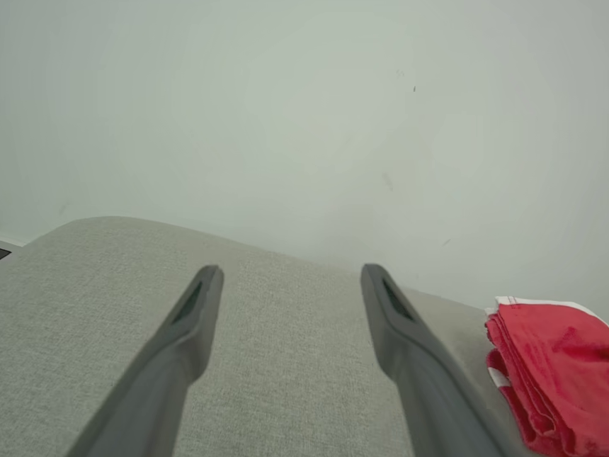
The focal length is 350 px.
Q1. What's the range from the camera to pixel (139, 262), in cm? Leave out the unit.
A1. 34.6

Q2. Between pixel (1, 36) and pixel (128, 122), how far is it, in cm? Leave out the unit.
A2. 27.8

Q3. Tell me the distance from the viewpoint to pixel (128, 122). In cm, please. Leave out the unit.
A3. 62.6

